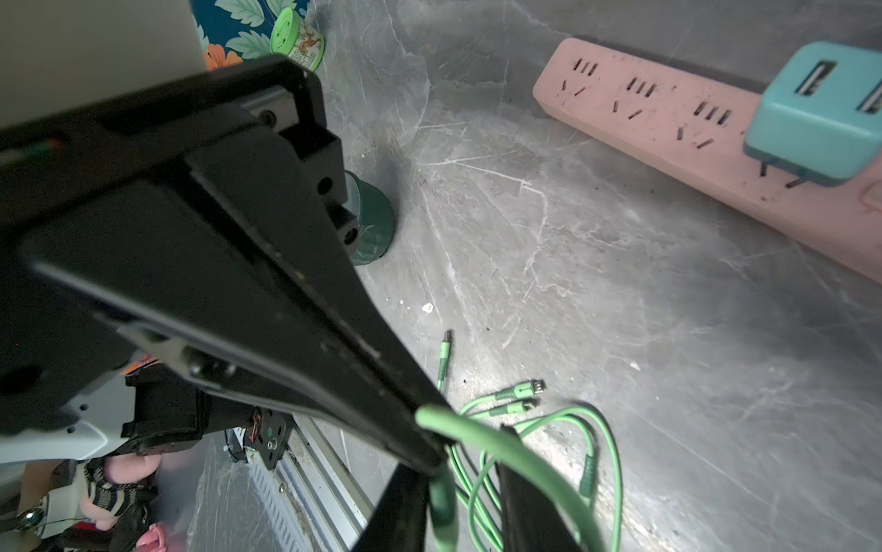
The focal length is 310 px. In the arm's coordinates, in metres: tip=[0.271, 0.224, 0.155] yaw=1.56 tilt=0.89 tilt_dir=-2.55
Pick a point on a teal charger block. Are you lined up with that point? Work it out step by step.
Teal charger block: pixel (816, 125)
Where the gripper would land if lowered straight down: (580, 392)
Error right in the image ≈ 0.110 m
Error up in the image ≈ 0.102 m
Image right, in the arm's axes = (cos(yaw), sin(yaw)) = (cos(1.56), sin(1.56)) = (0.011, 1.000)
Image up, in the arm's axes = (-sin(yaw), cos(yaw)) = (-1.000, 0.011)
Move = error right · image right + error up · image up = 0.110 · (0.011, 1.000) + 0.102 · (-1.000, 0.011) = (-0.101, 0.111) m
New position = tip + move = (0.271, 0.224) + (-0.101, 0.111) = (0.170, 0.335) m
Distance to move = √((-0.101)² + 0.111²) = 0.150 m
Lined up (within 0.02 m)? 0.150 ≥ 0.02, so no
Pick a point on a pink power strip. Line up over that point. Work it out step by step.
Pink power strip: pixel (675, 117)
Where the gripper would land if lowered straight down: (580, 392)
Error right in the image ≈ 0.071 m
Error up in the image ≈ 0.146 m
Image right, in the arm's axes = (cos(yaw), sin(yaw)) = (cos(1.56), sin(1.56)) = (0.011, 1.000)
Image up, in the arm's axes = (-sin(yaw), cos(yaw)) = (-1.000, 0.011)
Move = error right · image right + error up · image up = 0.071 · (0.011, 1.000) + 0.146 · (-1.000, 0.011) = (-0.145, 0.073) m
New position = tip + move = (0.271, 0.224) + (-0.145, 0.073) = (0.126, 0.297) m
Distance to move = √((-0.145)² + 0.073²) = 0.162 m
Already lined up (within 0.02 m)? 0.162 ≥ 0.02, so no
